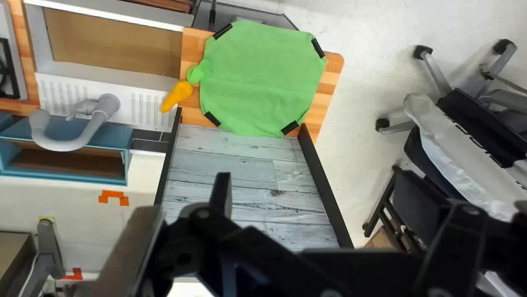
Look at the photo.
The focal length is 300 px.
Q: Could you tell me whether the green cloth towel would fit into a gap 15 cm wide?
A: no
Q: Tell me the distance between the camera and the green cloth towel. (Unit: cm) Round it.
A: 76 cm
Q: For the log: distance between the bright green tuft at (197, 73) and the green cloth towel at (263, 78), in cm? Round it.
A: 16 cm
